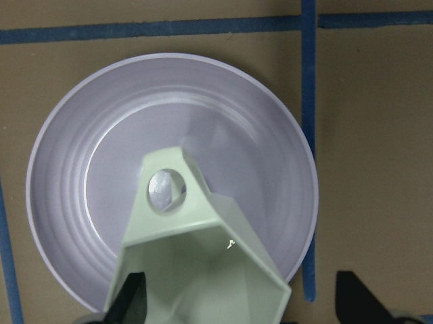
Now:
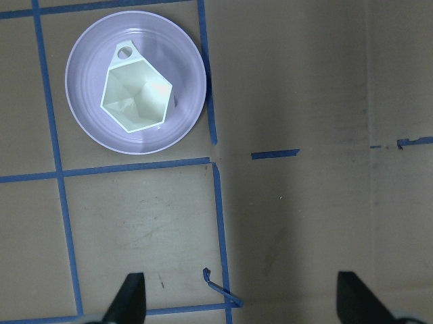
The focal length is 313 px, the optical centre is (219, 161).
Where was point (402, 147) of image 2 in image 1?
out of view
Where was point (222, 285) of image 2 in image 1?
out of view
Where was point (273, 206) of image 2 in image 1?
out of view
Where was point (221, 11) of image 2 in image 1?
[349, 57]
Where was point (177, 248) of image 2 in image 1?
out of view
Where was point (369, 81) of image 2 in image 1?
out of view
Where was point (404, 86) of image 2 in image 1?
out of view
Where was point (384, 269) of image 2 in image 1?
out of view
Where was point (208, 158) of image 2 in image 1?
out of view
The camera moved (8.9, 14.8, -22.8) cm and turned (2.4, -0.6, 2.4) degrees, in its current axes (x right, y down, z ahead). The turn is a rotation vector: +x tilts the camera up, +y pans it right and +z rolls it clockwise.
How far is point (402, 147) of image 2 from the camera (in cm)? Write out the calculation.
Same point in image 1: out of view, so can't triangulate
Depth by eye ≈ 47.9 cm
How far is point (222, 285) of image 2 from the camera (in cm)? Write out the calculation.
Same point in image 1: out of view, so can't triangulate
Depth by eye ≈ 50.5 cm
